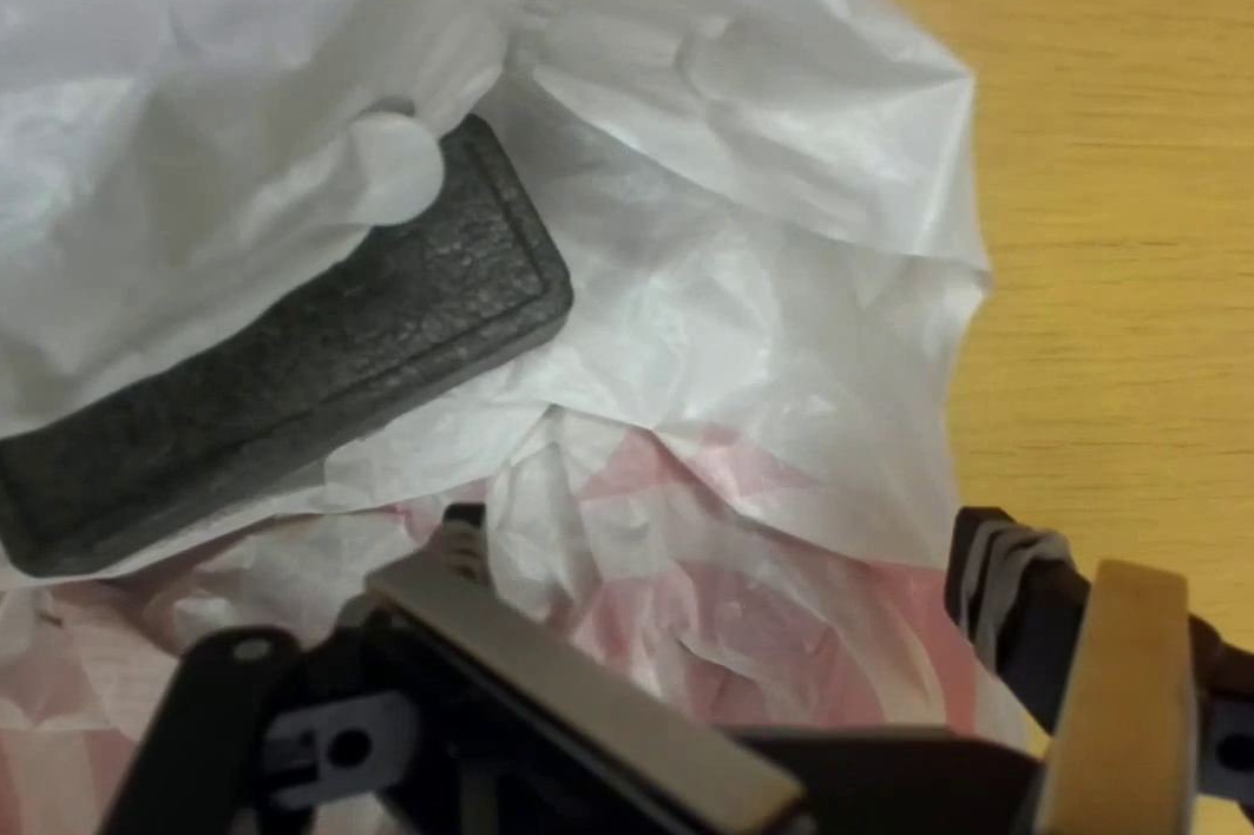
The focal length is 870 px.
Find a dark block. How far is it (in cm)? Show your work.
Pixel: (446, 296)
Endpoints: (10, 556), (533, 212)
Span in the image = sqrt((533 - 10)^2 + (556 - 212)^2) = 626 px
True span ≈ 12.7 cm
Distance = focal length * true span / span in the image = 870 * 12.7 / 626 = 17.7 cm
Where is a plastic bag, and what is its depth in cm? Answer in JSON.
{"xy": [698, 453], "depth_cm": 22.6}
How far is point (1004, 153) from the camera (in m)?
0.233
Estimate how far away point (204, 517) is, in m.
0.193
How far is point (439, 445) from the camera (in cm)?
21.8
